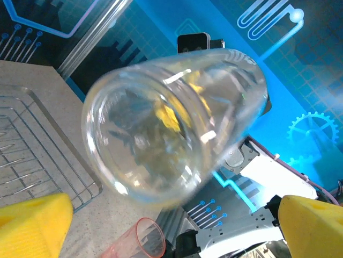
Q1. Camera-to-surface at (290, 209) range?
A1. approx. 8.4 centimeters

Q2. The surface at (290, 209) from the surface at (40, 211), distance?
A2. approx. 9.6 centimeters

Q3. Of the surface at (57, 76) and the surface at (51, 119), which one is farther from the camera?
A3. the surface at (57, 76)

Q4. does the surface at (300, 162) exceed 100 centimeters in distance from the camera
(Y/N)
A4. N

